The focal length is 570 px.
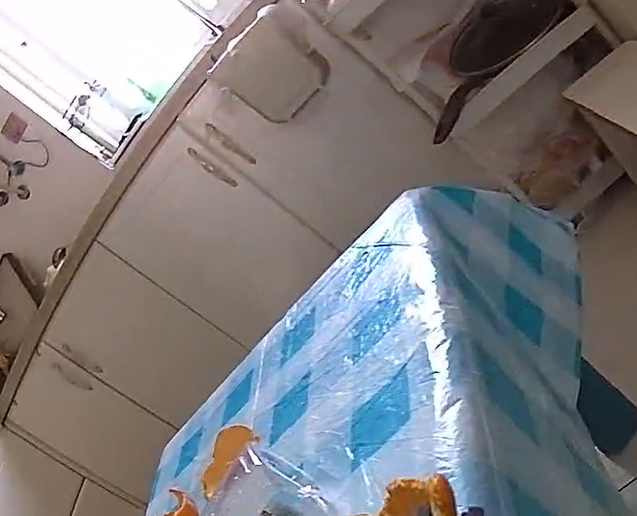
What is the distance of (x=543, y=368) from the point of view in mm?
517

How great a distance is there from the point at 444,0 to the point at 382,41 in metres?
0.156

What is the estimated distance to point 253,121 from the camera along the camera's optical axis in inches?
49.35

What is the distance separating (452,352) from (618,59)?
2.482ft

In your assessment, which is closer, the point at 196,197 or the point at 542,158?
the point at 542,158

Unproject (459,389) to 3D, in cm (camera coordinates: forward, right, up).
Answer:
(29.0, 7.4, -6.9)

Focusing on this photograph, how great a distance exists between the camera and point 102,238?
54.58 inches

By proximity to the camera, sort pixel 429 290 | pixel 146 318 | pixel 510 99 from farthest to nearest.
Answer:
pixel 146 318
pixel 510 99
pixel 429 290

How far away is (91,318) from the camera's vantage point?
147.9 cm

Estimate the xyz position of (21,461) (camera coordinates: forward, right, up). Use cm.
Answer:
(156.7, -97.3, -56.5)

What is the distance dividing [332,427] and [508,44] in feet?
2.842

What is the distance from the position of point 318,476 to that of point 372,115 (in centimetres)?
99.2

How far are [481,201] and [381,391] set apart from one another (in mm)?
356

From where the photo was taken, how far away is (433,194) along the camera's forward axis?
58.4cm

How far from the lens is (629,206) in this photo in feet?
3.180

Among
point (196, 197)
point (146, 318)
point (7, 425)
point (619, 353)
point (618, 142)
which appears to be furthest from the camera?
point (7, 425)

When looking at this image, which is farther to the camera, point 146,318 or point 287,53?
point 146,318

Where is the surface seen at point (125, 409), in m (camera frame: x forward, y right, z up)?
(1.592, -0.585, -0.413)

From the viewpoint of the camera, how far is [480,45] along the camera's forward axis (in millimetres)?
1040

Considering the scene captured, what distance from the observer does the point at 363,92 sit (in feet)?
3.975

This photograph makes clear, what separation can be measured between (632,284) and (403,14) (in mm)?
715

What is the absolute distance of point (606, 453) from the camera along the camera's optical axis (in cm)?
64.3

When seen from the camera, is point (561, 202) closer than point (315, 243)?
Yes
